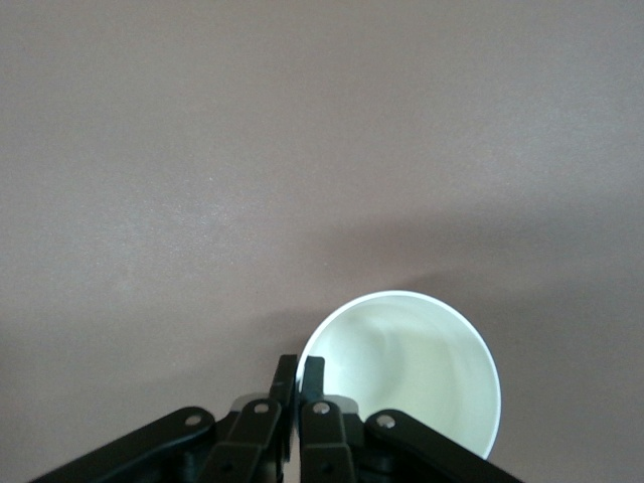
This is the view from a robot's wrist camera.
Estimate how far the surface at 196,396 lies from the surface at 464,177 in the physical scene. Use centimetres. Digits only.
20
Depth to the surface at 386,196, please. Use centimetres. Digits only.
22
Estimate, in the real 3D scene, the distance from the cup at 419,366 to the surface at 236,147. Use centimetres. Digits only.
16
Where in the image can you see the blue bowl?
No blue bowl in this image.
